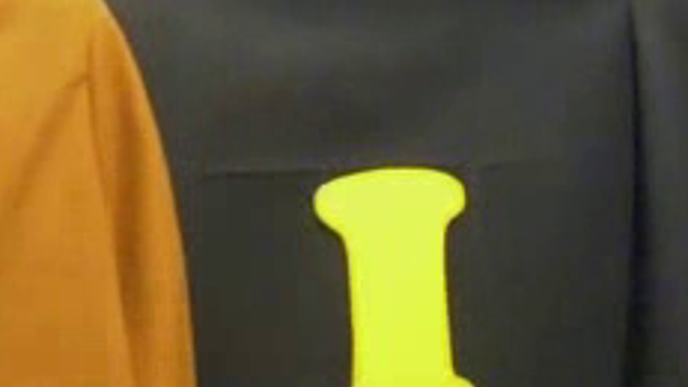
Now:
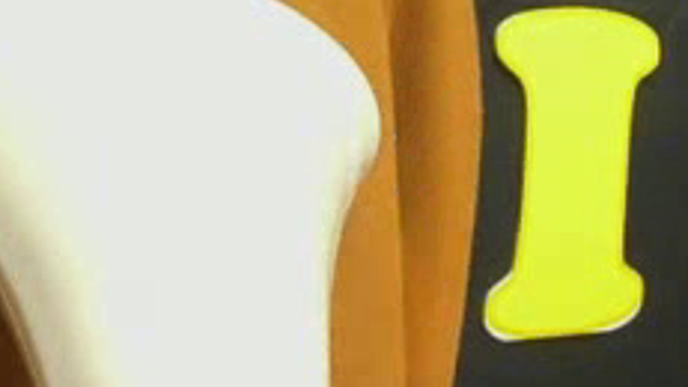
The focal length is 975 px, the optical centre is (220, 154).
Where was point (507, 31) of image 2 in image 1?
[324, 195]
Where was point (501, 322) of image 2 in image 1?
out of view
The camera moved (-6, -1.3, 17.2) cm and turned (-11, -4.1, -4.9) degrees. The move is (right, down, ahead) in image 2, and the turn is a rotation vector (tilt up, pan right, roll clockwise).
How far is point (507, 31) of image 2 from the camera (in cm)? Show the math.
Match in image 1: (324, 195)
Lens distortion: too large to triangulate
Estimated depth ≈ 75.4 cm
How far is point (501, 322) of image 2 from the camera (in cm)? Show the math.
Match in image 1: out of view, so can't triangulate
Estimated depth ≈ 79.6 cm
